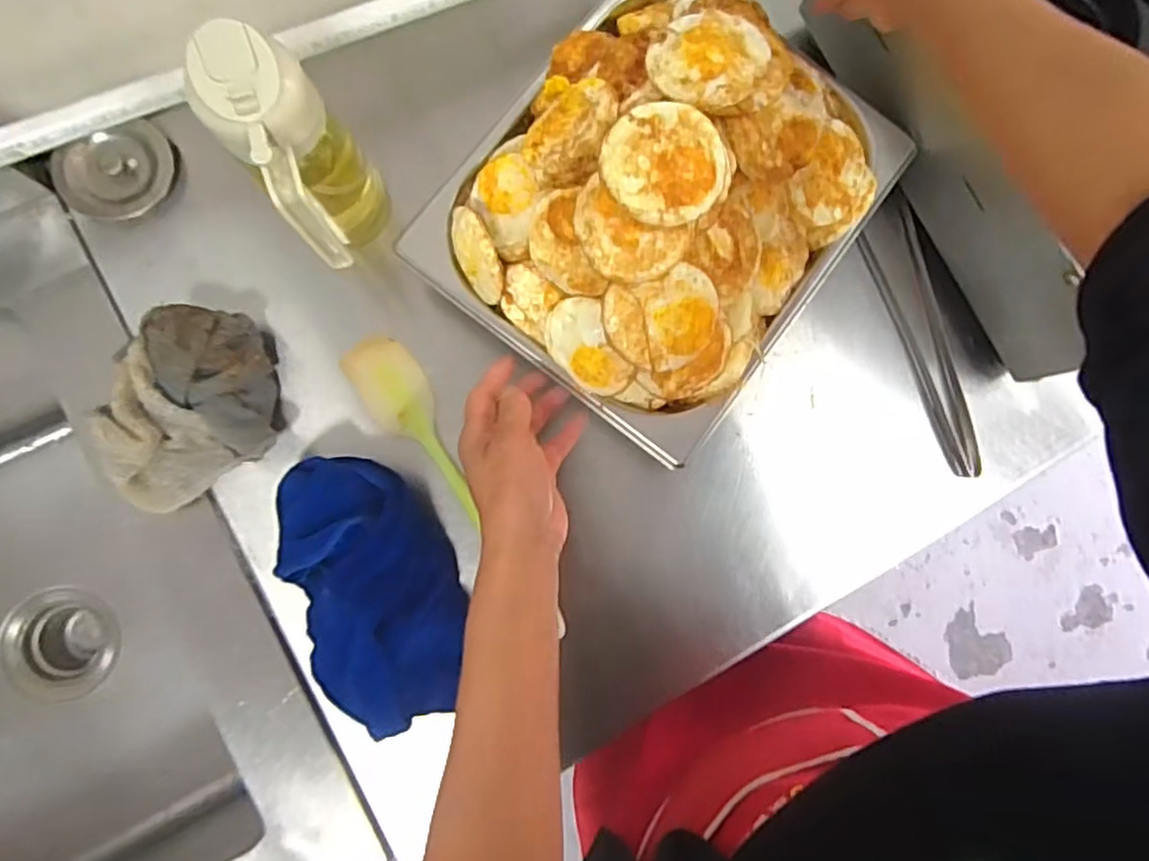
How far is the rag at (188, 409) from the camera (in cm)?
47.3
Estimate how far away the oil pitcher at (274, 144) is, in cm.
44.4
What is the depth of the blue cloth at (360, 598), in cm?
46.8
